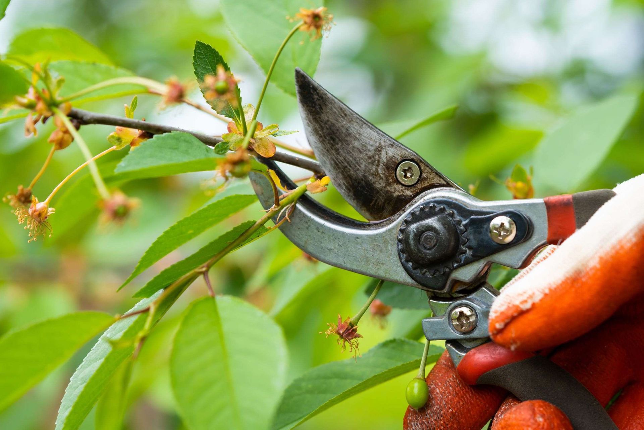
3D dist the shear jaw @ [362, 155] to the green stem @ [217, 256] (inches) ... 2.2
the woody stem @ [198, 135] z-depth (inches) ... 10.8
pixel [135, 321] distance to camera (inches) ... 9.5
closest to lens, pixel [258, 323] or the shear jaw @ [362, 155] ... pixel [258, 323]
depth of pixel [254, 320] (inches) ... 9.2
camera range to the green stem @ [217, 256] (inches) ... 10.1
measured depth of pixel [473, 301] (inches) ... 10.5
